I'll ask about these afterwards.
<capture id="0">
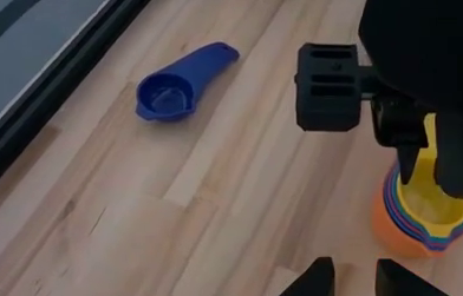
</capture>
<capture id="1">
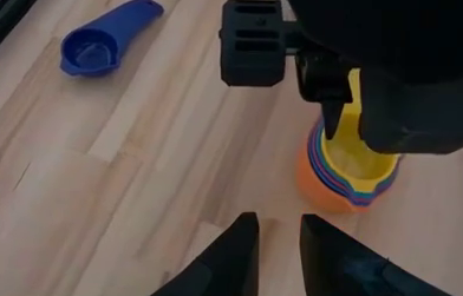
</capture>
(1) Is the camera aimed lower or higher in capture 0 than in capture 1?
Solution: higher
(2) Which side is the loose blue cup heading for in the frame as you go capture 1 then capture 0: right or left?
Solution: right
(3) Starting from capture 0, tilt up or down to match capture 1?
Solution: down
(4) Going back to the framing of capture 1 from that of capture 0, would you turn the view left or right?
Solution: right
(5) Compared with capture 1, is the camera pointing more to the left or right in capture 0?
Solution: left
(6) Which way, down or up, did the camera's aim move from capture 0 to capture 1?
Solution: down
